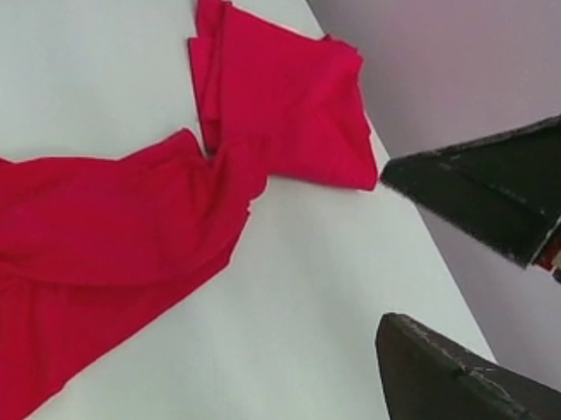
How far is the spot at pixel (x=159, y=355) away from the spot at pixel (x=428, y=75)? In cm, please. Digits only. 51.5
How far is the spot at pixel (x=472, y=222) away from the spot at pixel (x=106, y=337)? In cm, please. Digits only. 37.7
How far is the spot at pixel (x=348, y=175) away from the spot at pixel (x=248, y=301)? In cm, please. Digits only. 20.9
